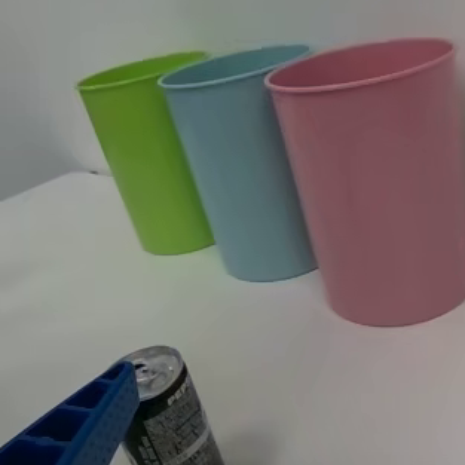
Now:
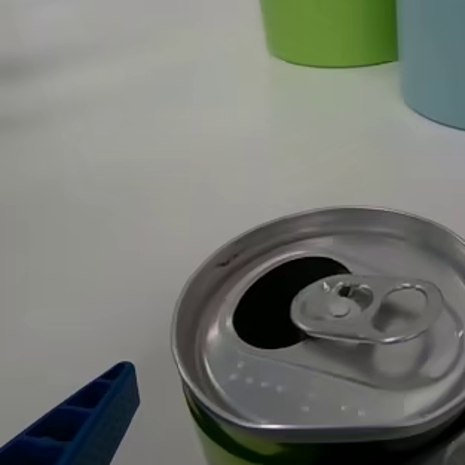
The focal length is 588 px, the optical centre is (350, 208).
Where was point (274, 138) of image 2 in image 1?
[146, 310]
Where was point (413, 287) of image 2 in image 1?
[161, 366]
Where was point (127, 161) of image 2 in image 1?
[59, 343]
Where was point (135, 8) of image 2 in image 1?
[41, 227]
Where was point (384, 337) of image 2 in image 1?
[151, 379]
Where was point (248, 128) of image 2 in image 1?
[131, 306]
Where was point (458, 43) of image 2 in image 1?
[236, 238]
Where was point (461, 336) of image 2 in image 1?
[172, 375]
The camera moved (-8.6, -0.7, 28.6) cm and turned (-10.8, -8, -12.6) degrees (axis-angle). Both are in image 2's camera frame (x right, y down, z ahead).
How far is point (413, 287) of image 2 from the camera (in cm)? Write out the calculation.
Same point in image 1: (161, 366)
Lens distortion: small
Without the rotation = (161, 366) rotated by (10.8, 8, 12.6) degrees = (235, 216)
Shift in x = 235 − 413 = -178 px
Pixels from centre = 235 − 350 = -115 px
Depth = (focal length × move right − pixels from centre × move ahead) / shift = (588 × (-8.6) − (-115) × 28.6) / (-178) = (-5056.8 − (-3289)) / (-178) = -1767.8 / (-178) = 9.9 cm
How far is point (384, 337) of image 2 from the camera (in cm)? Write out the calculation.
Same point in image 1: (151, 379)
Lens distortion: small
Without the rotation = (151, 379) rotated by (10.8, 8, 12.6) degrees = (225, 225)
Shift in x = 225 − 384 = -159 px
Pixels from centre = 225 − 350 = -125 px
Depth = (focal length × move right − pixels from centre × move ahead) / shift = (588 × (-8.6) − (-125) × 28.6) / (-159) = (-5056.8 − (-3575)) / (-159) = -1481.8 / (-159) = 9.3 cm
